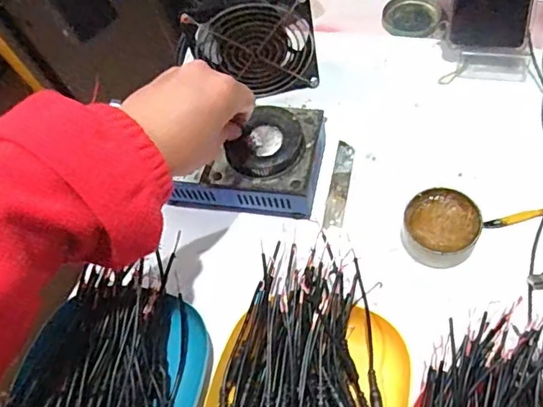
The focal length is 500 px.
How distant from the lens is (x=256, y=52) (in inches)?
19.49

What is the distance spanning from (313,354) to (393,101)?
281 millimetres

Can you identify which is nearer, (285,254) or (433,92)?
(285,254)

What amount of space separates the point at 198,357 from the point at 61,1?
544 mm

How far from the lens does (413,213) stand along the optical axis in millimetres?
415

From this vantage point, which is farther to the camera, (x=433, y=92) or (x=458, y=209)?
(x=433, y=92)

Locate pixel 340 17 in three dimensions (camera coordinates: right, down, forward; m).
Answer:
(0.081, -0.218, 0.581)

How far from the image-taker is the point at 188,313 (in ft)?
1.341

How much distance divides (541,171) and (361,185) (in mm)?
165

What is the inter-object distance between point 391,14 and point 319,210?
274 mm

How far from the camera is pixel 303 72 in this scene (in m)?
0.522

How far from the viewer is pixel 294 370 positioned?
1.174 ft

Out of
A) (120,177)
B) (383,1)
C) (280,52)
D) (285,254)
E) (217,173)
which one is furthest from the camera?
(383,1)

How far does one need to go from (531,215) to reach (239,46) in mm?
312

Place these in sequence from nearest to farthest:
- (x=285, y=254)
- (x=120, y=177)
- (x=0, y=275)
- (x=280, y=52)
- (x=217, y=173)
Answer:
(x=0, y=275) < (x=120, y=177) < (x=285, y=254) < (x=217, y=173) < (x=280, y=52)

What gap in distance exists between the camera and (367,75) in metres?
0.533

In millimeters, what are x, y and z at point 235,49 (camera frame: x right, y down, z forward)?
(-34, -149, 490)

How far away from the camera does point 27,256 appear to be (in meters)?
0.284

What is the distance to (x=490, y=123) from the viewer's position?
0.474 metres

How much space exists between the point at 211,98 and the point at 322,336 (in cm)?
18.6

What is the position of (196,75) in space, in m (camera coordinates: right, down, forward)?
(-0.051, -0.089, 0.353)

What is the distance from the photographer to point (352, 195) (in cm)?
46.0
